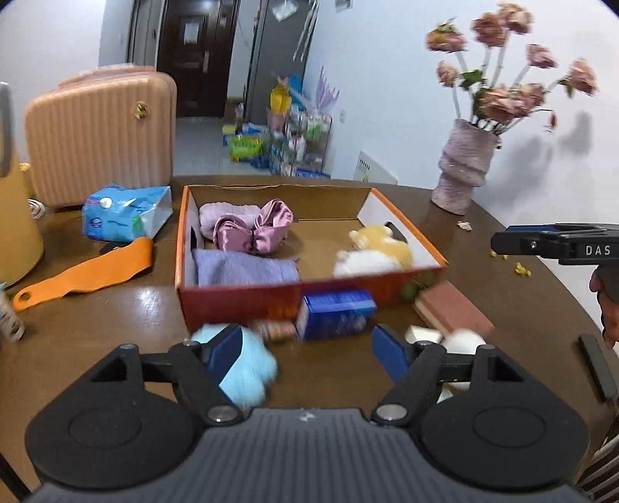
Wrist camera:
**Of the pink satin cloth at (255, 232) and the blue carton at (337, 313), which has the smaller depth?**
the blue carton

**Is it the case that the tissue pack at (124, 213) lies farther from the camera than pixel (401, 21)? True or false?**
false

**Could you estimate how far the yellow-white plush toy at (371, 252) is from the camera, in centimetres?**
38.2 cm

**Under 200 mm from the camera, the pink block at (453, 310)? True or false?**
false

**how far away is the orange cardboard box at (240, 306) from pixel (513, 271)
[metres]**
0.572 m

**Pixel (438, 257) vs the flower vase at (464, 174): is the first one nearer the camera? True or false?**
true

